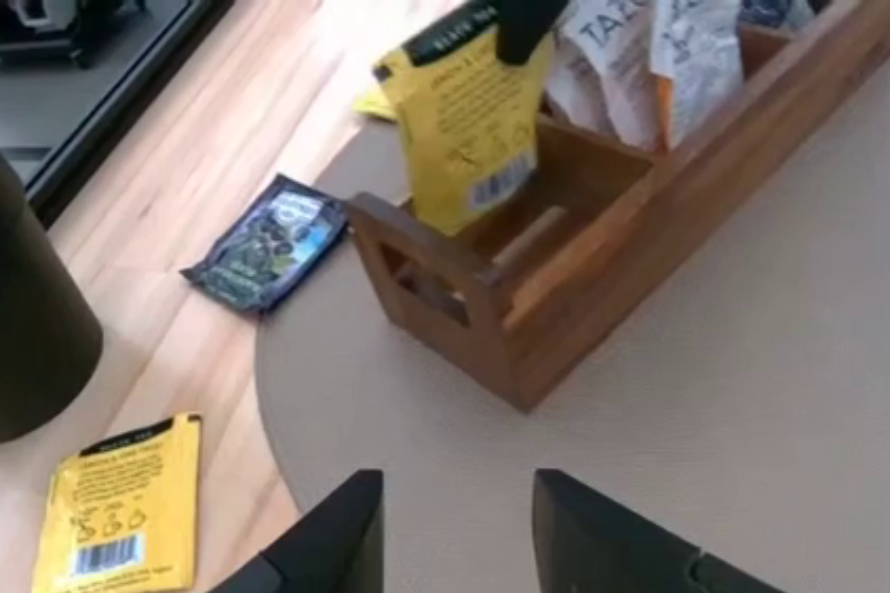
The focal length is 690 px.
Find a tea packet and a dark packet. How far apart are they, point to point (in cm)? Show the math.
Tea packet: at (697, 45), depth ≈ 23.2 cm
Dark packet: at (275, 243), depth ≈ 32.6 cm
Gap in the image plane ≈ 16.9 cm
Depth gap = 32.6 - 23.2 = 9.4 cm
Distance = sqrt(gap in the image plane^2 + depth gap^2) = sqrt(16.9^2 + 9.4^2) = 19.3 cm
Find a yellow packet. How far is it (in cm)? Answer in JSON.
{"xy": [121, 524], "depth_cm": 25.4}
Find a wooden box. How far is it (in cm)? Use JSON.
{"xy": [509, 294], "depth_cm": 20.1}
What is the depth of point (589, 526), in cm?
8.3
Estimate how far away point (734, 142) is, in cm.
23.4
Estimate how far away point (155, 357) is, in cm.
31.3
